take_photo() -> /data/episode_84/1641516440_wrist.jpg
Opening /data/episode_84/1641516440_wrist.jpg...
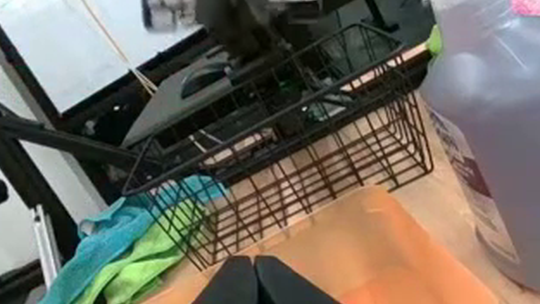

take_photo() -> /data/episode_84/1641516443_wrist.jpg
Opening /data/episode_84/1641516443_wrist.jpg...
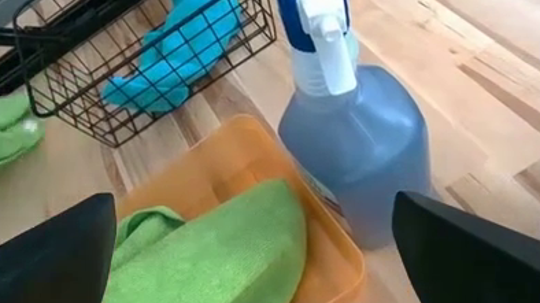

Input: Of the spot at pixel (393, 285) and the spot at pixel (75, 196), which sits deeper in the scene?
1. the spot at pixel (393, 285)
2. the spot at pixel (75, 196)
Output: 2
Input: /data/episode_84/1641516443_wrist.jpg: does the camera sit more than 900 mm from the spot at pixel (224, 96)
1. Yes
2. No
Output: 2
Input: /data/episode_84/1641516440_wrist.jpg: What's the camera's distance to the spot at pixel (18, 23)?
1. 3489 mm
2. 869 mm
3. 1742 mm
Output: 1
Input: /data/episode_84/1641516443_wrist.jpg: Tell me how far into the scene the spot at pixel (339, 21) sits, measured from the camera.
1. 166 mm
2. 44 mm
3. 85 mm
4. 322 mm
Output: 1
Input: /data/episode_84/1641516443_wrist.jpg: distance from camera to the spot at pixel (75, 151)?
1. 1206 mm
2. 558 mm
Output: 2
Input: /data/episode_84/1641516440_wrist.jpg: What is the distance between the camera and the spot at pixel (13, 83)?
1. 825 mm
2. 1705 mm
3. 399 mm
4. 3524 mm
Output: 4
